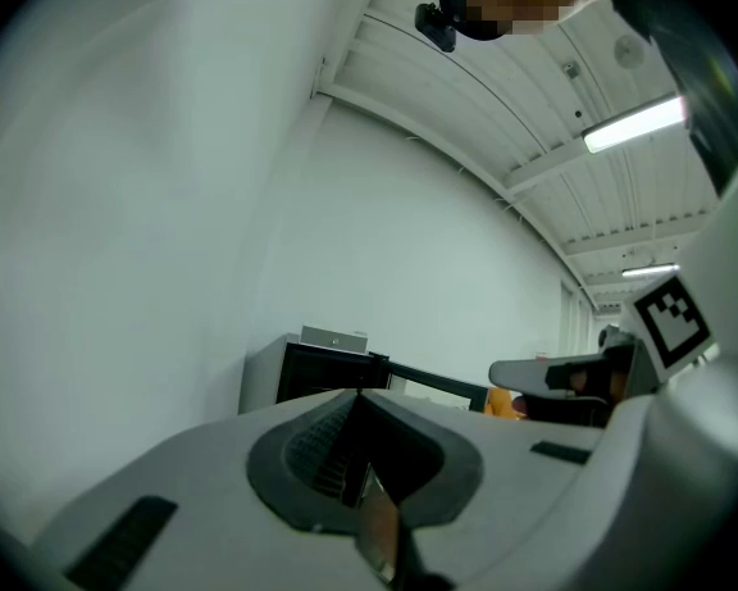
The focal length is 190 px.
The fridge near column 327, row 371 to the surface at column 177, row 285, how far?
In the real scene, the fridge near column 327, row 371 and the surface at column 177, row 285 are separated by 56.2 centimetres, point to point.

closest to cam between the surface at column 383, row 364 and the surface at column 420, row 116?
Looking at the surface at column 383, row 364 and the surface at column 420, row 116, what sits nearer the lens is the surface at column 383, row 364.

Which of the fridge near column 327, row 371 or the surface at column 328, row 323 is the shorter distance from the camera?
Comparing how far the fridge near column 327, row 371 and the surface at column 328, row 323 are from the camera, the nearer is the fridge near column 327, row 371.

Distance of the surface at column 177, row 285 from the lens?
The surface at column 177, row 285 is at a depth of 40.0 centimetres.

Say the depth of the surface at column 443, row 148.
The distance from the camera to the surface at column 443, row 148 is 150.2 centimetres.

